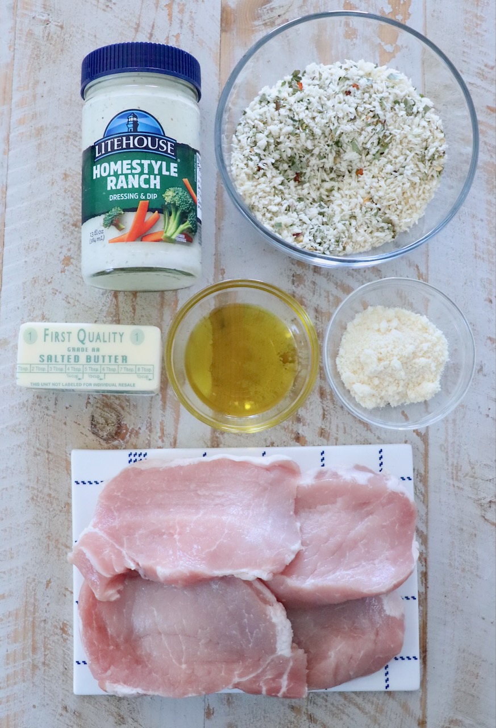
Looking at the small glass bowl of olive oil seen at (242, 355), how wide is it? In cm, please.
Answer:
9.4 centimeters.
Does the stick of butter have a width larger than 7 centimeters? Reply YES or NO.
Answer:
NO.
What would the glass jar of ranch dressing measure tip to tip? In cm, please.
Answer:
13.5 centimeters.
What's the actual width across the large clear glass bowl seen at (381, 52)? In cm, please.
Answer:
15.3 centimeters.
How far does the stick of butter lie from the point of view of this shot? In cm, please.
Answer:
48.5 centimeters.
